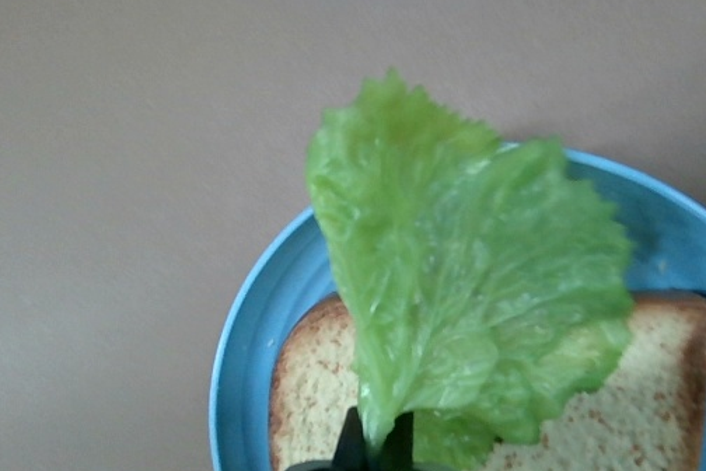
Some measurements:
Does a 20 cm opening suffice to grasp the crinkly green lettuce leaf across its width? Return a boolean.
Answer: True
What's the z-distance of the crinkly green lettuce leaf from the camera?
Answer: I'd estimate 13.6 cm.
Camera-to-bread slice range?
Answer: 15.7 cm or so.
